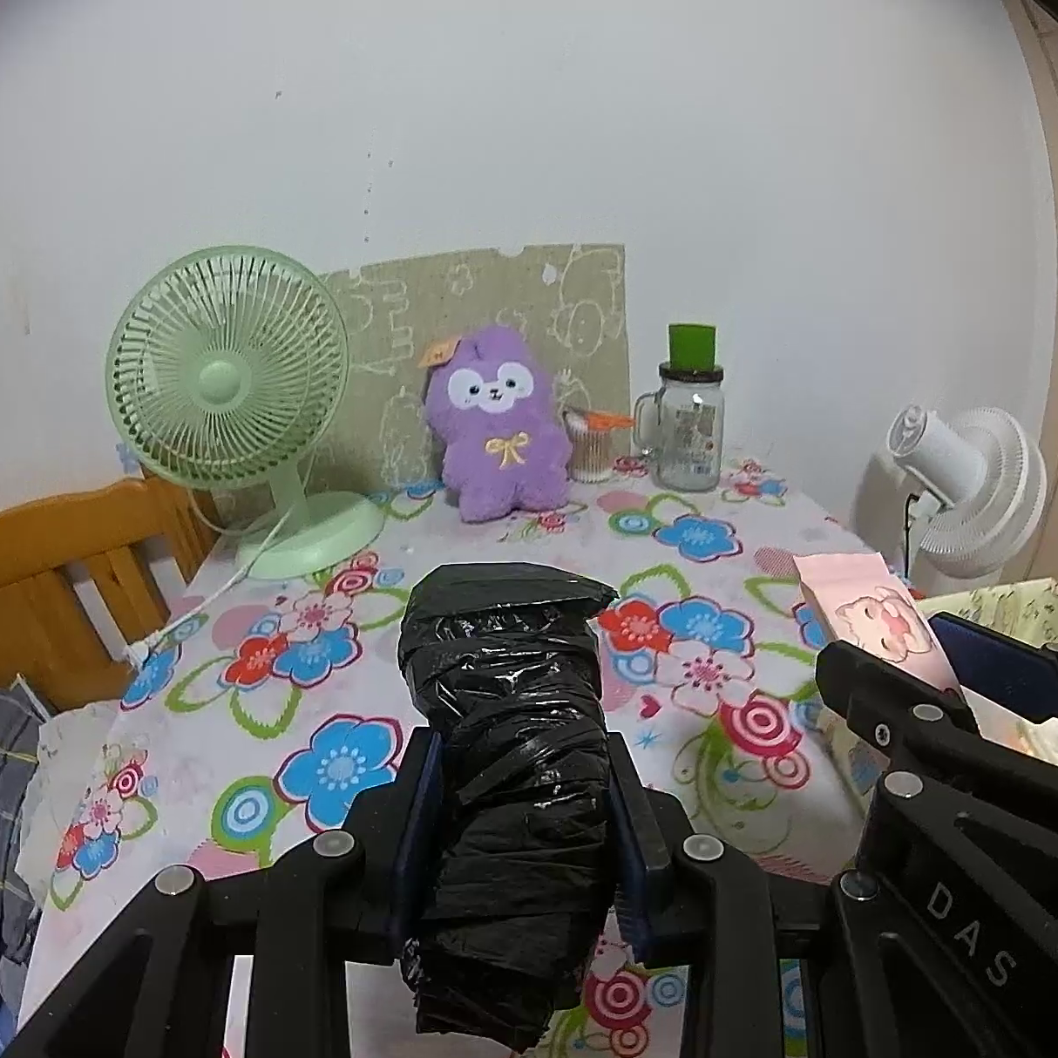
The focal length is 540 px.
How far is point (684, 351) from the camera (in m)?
0.494
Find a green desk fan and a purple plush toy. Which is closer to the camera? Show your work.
Green desk fan: at (227, 360), depth ≈ 34.0 cm
Purple plush toy: at (489, 403), depth ≈ 52.2 cm
Compare the depths: 34.0 < 52.2
Answer: green desk fan
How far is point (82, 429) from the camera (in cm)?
51.4
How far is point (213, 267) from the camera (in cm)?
30.6
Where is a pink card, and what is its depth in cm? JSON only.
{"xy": [862, 607], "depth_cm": 13.3}
